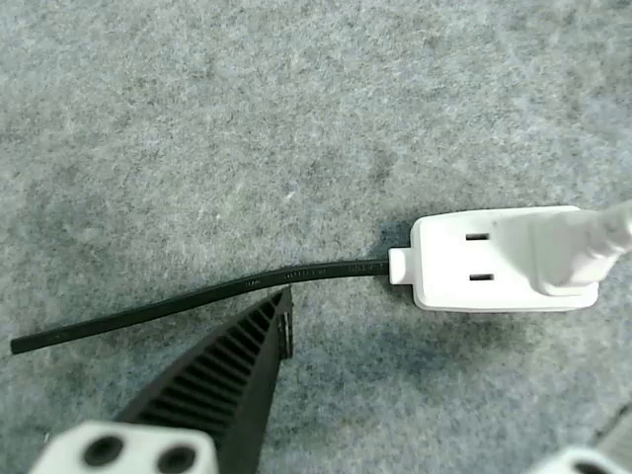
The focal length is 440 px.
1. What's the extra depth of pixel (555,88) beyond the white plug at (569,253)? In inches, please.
1.5 inches
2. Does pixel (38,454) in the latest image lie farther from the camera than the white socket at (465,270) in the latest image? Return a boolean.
True
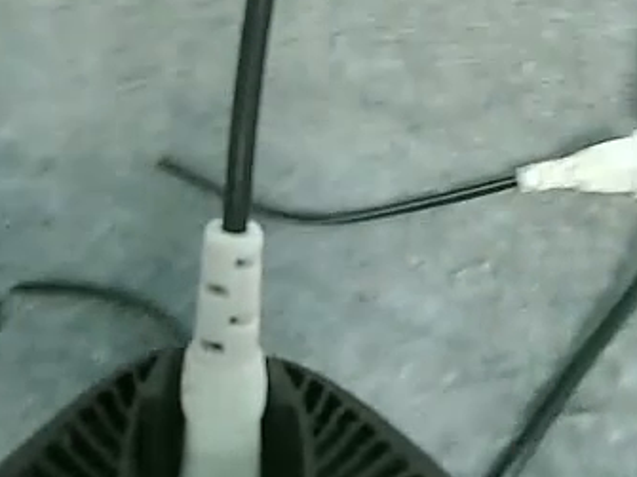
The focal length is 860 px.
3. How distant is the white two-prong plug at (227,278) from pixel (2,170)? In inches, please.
8.4 inches
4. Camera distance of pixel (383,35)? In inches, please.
12.1 inches
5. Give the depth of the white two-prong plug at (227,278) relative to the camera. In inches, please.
4.6 inches
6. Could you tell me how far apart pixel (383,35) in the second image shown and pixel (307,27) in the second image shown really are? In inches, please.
1.1 inches
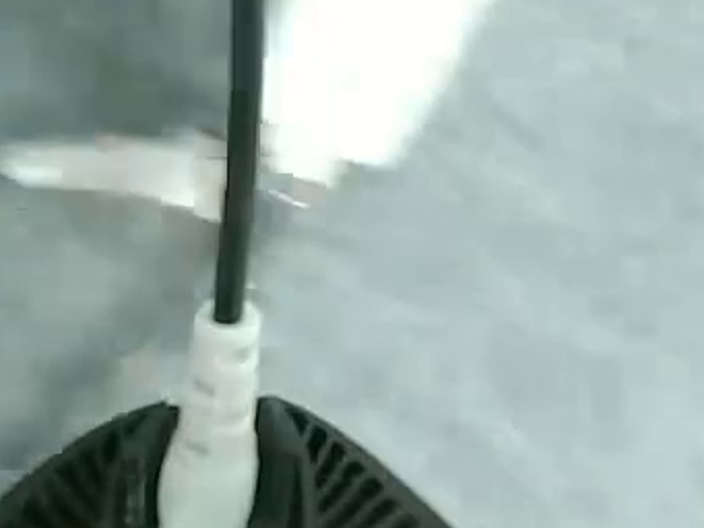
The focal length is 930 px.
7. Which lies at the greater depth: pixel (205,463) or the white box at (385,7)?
The white box at (385,7)
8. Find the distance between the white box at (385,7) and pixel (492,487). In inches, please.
4.1 inches
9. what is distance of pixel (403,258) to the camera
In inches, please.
7.7 inches
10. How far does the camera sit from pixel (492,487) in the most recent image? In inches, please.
8.1 inches
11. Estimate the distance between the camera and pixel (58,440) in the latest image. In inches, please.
7.4 inches
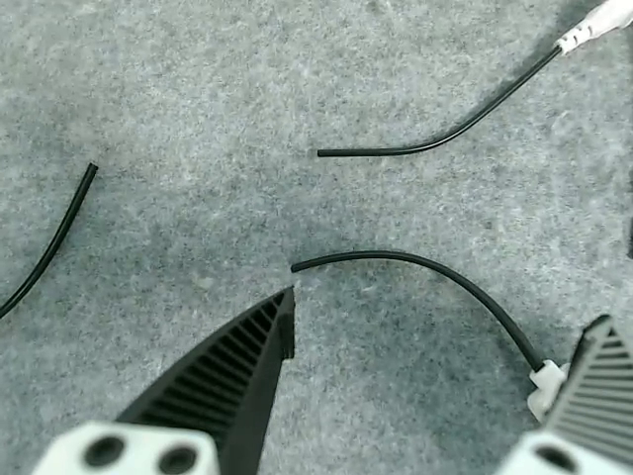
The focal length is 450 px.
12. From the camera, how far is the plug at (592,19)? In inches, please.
7.9 inches
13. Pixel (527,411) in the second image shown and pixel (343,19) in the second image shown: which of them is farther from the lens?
Pixel (343,19) in the second image shown
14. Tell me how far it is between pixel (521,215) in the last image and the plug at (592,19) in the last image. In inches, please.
3.7 inches
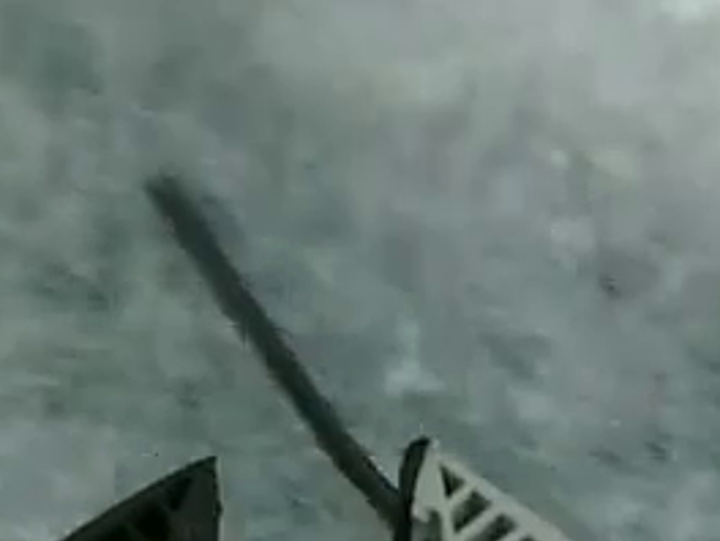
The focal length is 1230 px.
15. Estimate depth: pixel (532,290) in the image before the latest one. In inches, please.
7.7 inches
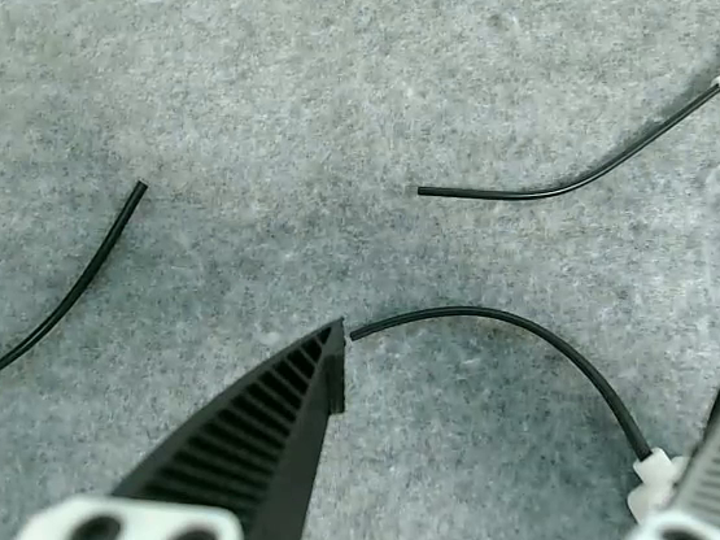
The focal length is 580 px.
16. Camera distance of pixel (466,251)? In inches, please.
8.8 inches
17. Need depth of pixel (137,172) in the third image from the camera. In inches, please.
6.7 inches
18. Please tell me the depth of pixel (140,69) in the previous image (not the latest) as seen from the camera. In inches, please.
5.3 inches
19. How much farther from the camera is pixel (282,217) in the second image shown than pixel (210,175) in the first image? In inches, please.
4.4 inches
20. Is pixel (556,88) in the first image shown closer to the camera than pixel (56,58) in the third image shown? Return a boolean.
True
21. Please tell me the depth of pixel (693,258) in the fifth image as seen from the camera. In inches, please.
5.6 inches
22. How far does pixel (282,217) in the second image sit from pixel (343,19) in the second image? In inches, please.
3.3 inches
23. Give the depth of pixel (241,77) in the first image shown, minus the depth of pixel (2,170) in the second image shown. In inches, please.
-5.0 inches
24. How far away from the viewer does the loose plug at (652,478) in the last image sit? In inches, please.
7.5 inches
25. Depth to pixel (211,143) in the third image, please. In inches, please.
6.8 inches
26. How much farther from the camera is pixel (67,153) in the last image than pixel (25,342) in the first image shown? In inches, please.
3.6 inches
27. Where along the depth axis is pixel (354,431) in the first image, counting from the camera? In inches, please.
5.4 inches
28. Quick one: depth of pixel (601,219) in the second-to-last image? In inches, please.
5.5 inches
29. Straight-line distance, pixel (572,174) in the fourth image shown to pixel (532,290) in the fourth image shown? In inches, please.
2.2 inches
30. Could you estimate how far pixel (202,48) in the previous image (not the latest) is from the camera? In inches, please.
5.3 inches
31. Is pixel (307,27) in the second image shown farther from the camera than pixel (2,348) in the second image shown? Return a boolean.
True
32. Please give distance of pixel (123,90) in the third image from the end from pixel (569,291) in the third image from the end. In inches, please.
9.2 inches
